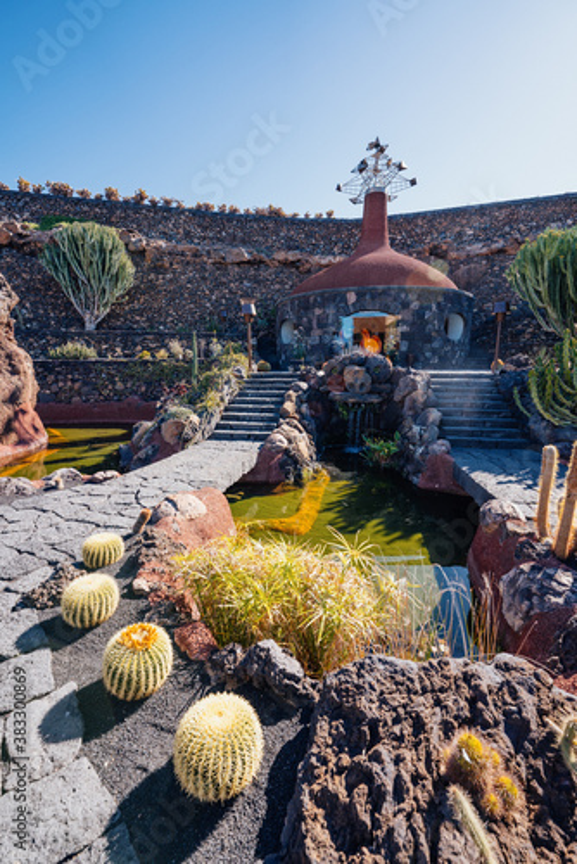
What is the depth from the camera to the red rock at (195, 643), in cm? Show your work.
Edges: (181, 626), (206, 660)
Real size across the line of sight ≈ 31.1 cm
Size in pixels = √((206 − 181)² + (660 − 626)²) = 42 px
Focal length ≈ 390 px
Distance = focal length × real size ÷ size in pixels = 390 × 31.1 ÷ 42 = 288.8 cm
